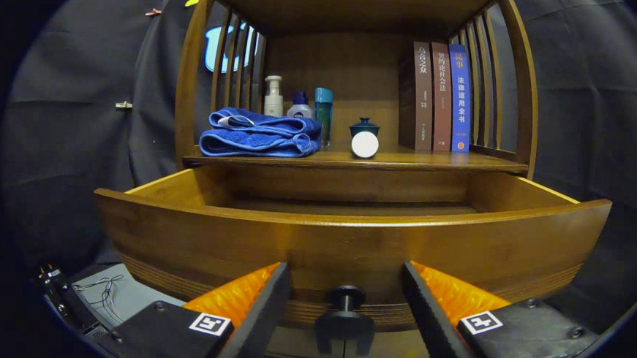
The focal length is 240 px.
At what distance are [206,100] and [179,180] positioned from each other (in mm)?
858

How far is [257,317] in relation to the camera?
0.084 meters

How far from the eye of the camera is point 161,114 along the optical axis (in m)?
1.007

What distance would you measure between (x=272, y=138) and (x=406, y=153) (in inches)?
8.48

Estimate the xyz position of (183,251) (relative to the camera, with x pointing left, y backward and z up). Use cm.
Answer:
(11.5, -17.0, -7.0)

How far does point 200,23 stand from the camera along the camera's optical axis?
11.40 inches

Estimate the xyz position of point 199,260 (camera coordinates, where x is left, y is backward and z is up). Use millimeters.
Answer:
(100, -169, -76)

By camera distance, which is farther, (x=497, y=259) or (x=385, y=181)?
(x=385, y=181)

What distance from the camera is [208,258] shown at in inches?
6.55

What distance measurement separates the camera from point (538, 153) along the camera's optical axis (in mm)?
599

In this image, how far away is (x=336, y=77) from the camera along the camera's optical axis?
0.588 metres

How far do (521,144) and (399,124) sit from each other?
338 millimetres

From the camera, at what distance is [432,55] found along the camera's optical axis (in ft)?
1.284

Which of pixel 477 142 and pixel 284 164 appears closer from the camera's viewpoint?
pixel 284 164

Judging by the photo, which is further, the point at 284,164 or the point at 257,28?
the point at 257,28

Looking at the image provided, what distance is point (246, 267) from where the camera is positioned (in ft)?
0.532

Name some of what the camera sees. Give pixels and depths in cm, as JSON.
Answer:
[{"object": "folded blue towel", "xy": [259, 139], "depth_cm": 33.6}, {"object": "small bottle", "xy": [300, 105], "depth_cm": 51.8}, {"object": "pump bottle", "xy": [272, 96], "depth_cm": 50.6}, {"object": "white round disc", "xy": [366, 145], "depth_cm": 32.6}]

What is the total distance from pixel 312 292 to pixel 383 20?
0.630 m
